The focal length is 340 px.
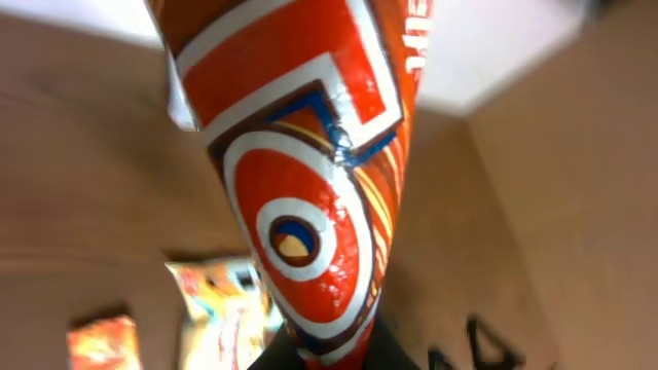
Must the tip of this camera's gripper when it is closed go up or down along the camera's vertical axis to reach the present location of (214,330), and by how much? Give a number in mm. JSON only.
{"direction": "down", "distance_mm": 134}

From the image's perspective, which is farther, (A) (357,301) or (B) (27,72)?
(B) (27,72)

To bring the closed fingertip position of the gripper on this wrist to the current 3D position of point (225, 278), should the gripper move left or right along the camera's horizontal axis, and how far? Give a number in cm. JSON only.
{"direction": "left", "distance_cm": 12.3}

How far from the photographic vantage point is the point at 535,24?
2.369 feet

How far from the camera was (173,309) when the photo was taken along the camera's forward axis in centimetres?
39.7

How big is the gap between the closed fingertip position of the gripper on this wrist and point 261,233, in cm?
4.5

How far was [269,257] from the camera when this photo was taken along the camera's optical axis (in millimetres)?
61

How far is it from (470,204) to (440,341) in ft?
1.15

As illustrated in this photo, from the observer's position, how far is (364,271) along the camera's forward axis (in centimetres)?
6.2

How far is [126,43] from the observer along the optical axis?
1.582ft

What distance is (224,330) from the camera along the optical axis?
39.1 cm

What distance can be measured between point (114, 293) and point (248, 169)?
1.336 feet

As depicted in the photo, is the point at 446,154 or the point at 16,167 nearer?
the point at 16,167

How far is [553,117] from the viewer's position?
812mm

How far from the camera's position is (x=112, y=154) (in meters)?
0.42

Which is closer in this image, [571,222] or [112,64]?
[112,64]

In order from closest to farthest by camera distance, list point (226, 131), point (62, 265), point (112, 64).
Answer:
1. point (226, 131)
2. point (62, 265)
3. point (112, 64)

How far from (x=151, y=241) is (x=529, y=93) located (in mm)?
908

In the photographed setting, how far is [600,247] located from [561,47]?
47.6 cm

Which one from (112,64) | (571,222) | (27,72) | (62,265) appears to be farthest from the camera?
(571,222)

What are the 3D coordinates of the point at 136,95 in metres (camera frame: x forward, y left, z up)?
(0.462, 0.272, 0.127)

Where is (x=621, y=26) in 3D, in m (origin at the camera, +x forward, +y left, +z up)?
(0.705, -0.618, 0.340)

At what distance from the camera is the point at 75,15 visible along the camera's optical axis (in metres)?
0.44

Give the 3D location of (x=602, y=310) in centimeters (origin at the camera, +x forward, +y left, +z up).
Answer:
(74.6, -61.4, -28.3)

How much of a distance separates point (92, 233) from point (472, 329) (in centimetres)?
50.9

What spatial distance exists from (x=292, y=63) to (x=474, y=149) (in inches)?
38.28

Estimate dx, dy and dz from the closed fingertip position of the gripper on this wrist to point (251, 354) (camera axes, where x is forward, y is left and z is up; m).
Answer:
(0.325, 0.100, -0.180)
